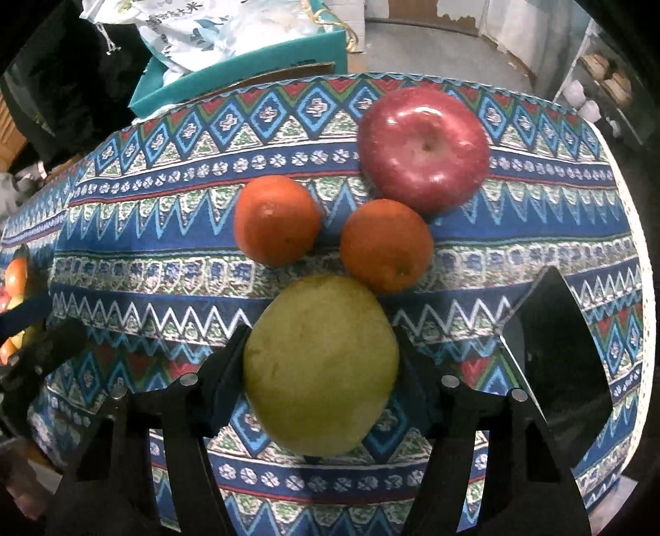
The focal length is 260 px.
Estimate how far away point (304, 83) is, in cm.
16.1
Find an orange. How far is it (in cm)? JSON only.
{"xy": [386, 248], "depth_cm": 10.6}
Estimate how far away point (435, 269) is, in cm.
13.9
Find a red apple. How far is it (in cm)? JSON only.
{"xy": [423, 147], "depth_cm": 10.1}
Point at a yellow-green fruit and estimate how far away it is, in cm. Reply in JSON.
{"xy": [321, 352], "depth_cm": 7.8}
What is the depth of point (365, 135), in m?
0.112
